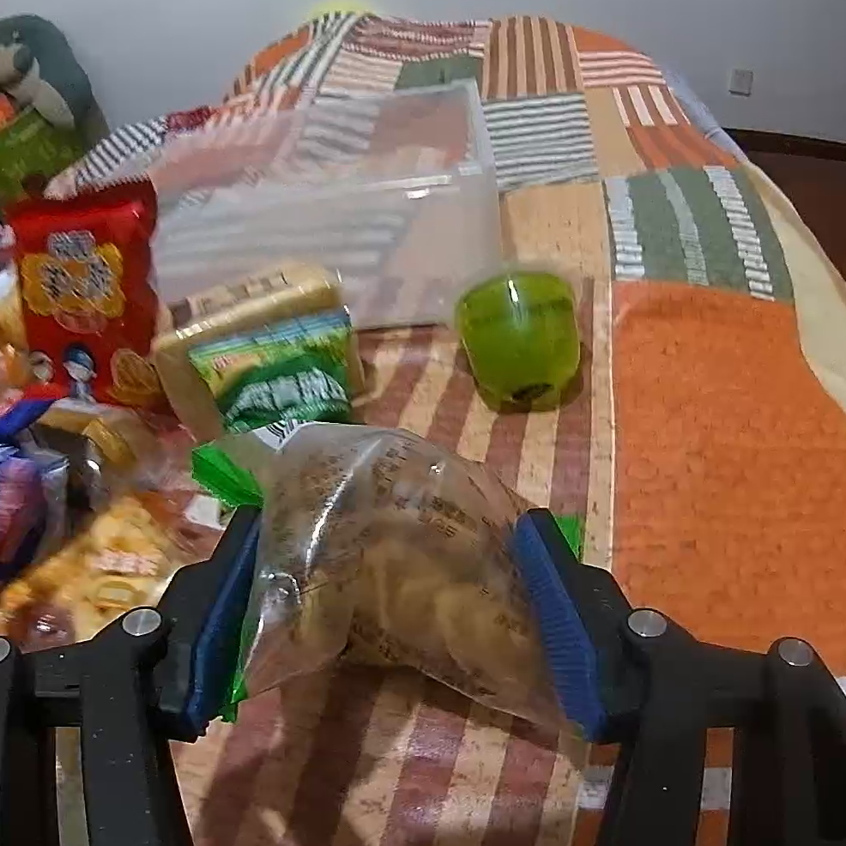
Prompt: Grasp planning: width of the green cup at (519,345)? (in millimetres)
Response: It measures about 47 mm.

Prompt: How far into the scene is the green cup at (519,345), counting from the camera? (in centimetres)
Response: Approximately 18.9 cm.

